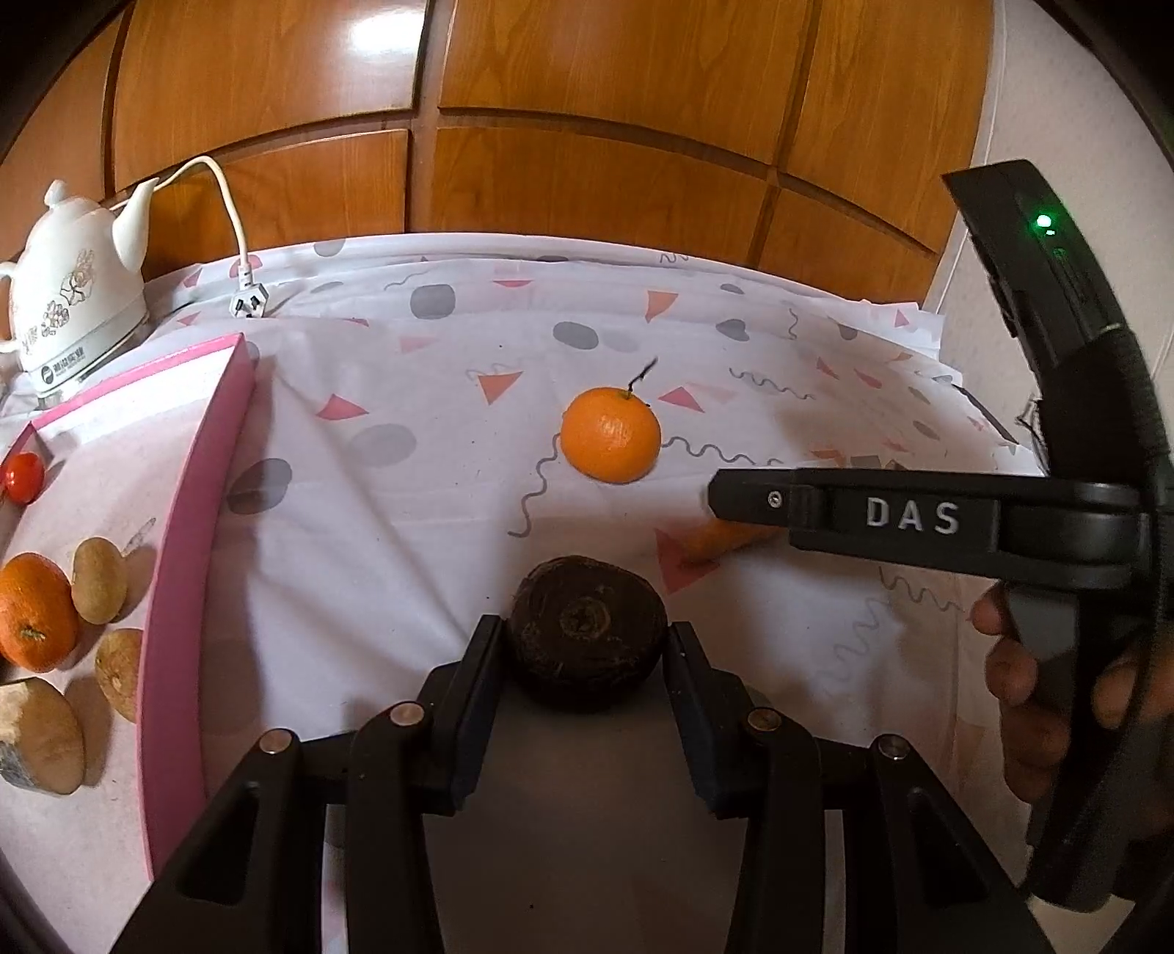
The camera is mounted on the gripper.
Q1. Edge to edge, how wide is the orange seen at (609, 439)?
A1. Around 40 millimeters.

